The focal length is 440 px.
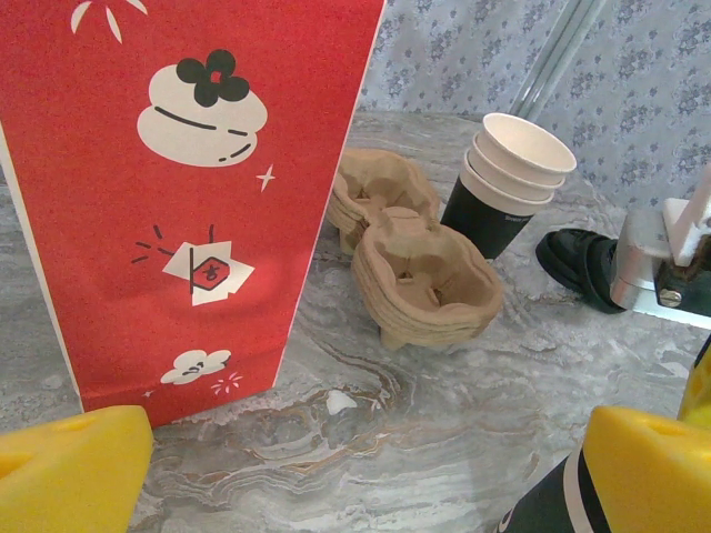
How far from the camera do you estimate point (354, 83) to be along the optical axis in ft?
0.518

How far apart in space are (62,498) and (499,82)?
2.897 feet

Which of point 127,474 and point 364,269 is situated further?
point 364,269

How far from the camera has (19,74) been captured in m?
0.110

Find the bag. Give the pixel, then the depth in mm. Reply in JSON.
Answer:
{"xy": [190, 190], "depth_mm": 158}

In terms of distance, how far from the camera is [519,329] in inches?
16.38

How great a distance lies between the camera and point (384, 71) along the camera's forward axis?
0.670 metres

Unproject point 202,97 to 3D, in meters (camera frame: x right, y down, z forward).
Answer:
(-0.050, -0.054, 0.137)

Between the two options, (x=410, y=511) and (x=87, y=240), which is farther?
(x=410, y=511)

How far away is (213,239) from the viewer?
179 mm

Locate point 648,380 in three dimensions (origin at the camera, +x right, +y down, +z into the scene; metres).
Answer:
(0.278, 0.109, 0.417)

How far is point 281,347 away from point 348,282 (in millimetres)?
139

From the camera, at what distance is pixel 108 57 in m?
0.117

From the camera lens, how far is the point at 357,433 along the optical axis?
29.5 cm

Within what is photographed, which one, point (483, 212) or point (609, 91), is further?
point (609, 91)

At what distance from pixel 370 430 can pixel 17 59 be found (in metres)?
0.269

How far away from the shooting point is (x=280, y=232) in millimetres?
195

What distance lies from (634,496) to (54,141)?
165mm
